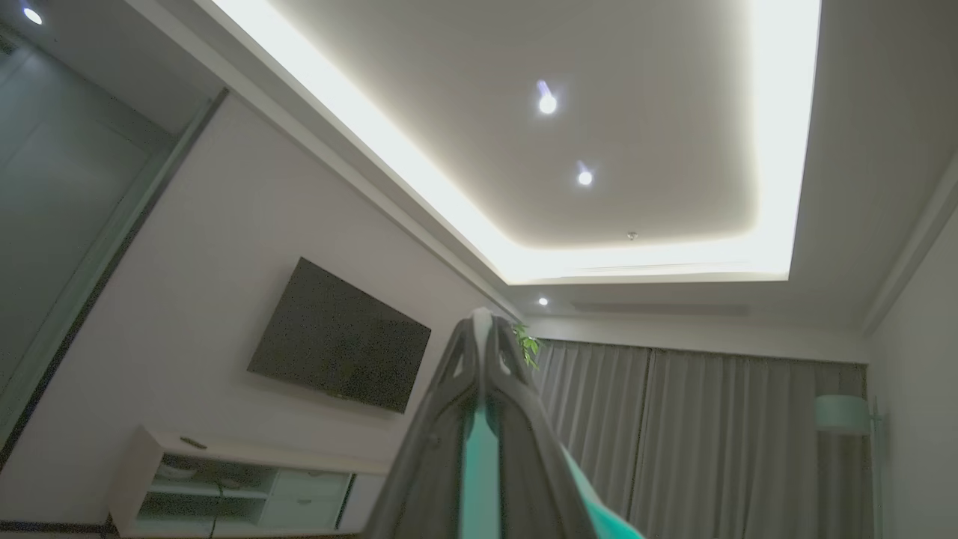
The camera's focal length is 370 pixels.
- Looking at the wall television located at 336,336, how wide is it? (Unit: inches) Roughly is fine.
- It's about 27 inches across.
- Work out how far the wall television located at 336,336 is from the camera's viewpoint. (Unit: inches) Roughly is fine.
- Somewhere near 92 inches.
